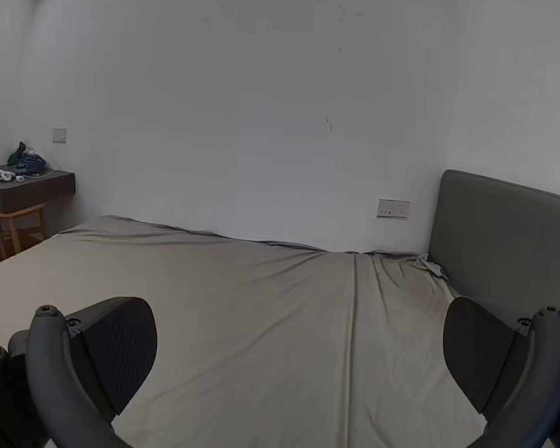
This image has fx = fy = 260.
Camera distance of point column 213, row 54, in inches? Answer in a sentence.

Point column 213, row 54 appears at a camera distance of 43.4 in.

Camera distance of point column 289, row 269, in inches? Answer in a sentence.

Point column 289, row 269 appears at a camera distance of 44.9 in.

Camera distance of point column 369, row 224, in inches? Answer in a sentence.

Point column 369, row 224 appears at a camera distance of 52.0 in.

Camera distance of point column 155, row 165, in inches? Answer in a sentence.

Point column 155, row 165 appears at a camera distance of 51.9 in.

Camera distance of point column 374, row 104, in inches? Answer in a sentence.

Point column 374, row 104 appears at a camera distance of 44.1 in.

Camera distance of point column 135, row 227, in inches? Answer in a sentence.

Point column 135, row 227 appears at a camera distance of 53.3 in.

